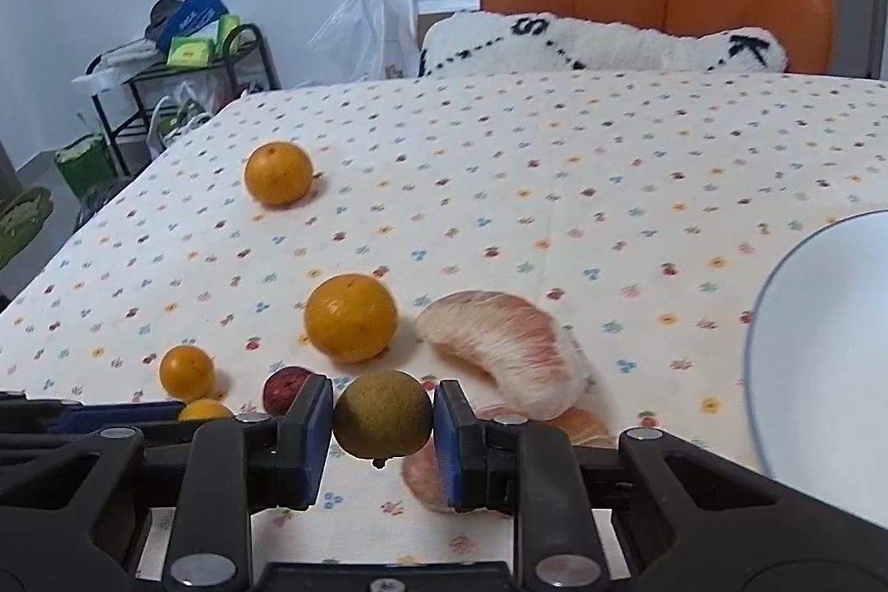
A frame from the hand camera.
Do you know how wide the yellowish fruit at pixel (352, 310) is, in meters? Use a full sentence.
Edge to edge, the yellowish fruit at pixel (352, 310) spans 0.04 meters.
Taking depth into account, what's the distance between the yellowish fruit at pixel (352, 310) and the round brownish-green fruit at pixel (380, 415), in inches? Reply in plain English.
Straight-line distance, the yellowish fruit at pixel (352, 310) to the round brownish-green fruit at pixel (380, 415): 5 inches.
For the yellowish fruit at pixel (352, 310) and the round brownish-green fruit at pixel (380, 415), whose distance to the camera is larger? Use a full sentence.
In terms of distance to the camera, between the yellowish fruit at pixel (352, 310) and the round brownish-green fruit at pixel (380, 415) the larger belongs to the yellowish fruit.
